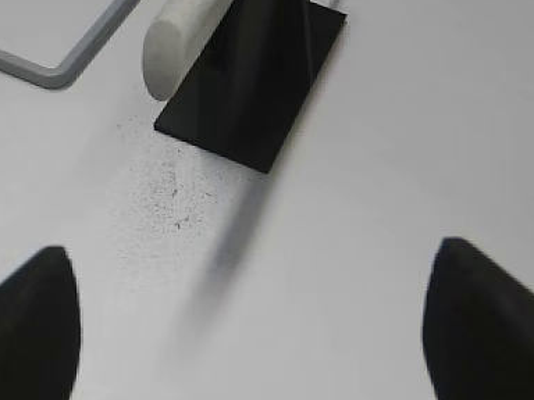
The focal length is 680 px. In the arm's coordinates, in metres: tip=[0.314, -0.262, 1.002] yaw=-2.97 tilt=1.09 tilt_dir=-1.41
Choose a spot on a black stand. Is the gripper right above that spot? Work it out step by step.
Black stand: at (235, 106)
Spot straight below the gripper: below the picture
Error right in the picture: about -0.005 m
Error up in the picture: about 0.216 m
Picture right, in the arm's axes = (cos(yaw), sin(yaw)) = (cos(-2.97), sin(-2.97)) = (-0.985, -0.171)
Picture up, in the arm's axes = (-sin(yaw), cos(yaw)) = (0.171, -0.985)
Move = error right * picture right + error up * picture up = -0.005 * (-0.985, -0.171) + 0.216 * (0.171, -0.985) = (0.042, -0.212) m
Target = tip + move = (0.314, -0.262) + (0.042, -0.212) = (0.356, -0.474) m
Distance to move = sqrt(0.042^2 + (-0.212)^2) = 0.216 m
Lined up (within 0.02 m)? 0.216 >= 0.02, so no
